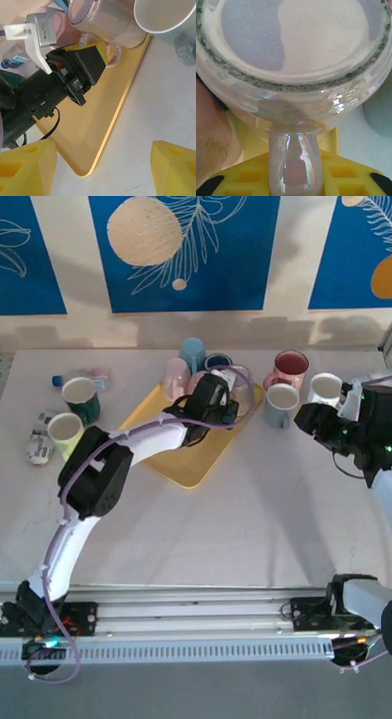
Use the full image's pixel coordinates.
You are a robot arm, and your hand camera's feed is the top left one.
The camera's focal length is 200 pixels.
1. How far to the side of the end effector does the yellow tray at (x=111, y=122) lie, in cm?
1.5 cm right
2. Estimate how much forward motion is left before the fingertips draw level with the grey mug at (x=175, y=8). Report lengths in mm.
170 mm
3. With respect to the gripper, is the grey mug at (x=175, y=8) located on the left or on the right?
right
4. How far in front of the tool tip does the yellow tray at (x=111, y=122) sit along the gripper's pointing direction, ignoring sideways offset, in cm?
21.3 cm
